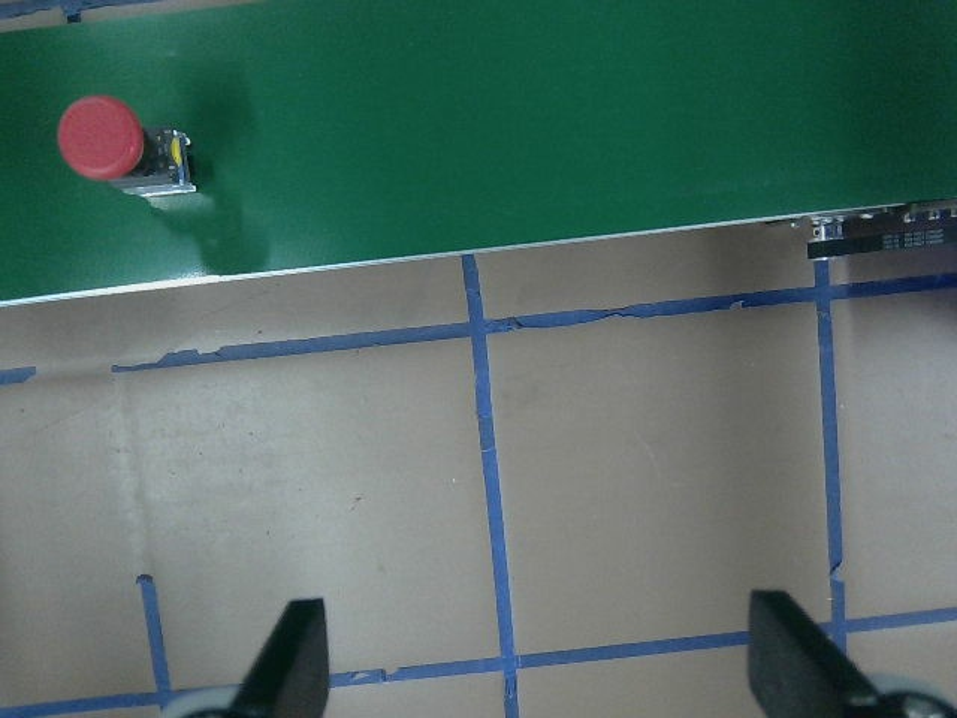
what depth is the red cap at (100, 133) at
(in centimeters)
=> 33.0 centimeters
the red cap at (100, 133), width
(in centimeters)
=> 3.9 centimeters
